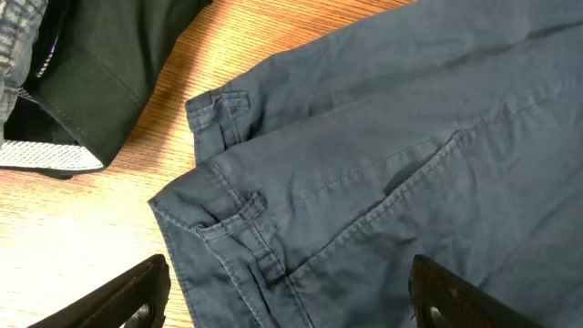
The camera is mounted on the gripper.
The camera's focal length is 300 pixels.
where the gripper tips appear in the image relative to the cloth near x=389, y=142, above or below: below
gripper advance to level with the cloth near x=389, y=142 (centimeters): 12.7
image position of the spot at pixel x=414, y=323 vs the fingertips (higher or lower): lower
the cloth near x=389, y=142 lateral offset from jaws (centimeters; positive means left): -7.0
